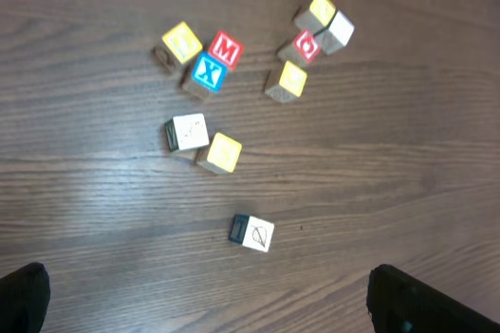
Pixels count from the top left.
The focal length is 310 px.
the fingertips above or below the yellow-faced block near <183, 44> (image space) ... Below.
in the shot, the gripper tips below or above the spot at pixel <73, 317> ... Above.
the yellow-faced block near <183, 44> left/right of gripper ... Left.
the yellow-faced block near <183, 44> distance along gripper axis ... 23.9 cm.
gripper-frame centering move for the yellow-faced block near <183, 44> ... Left: 2.0 cm, then up: 5.3 cm.
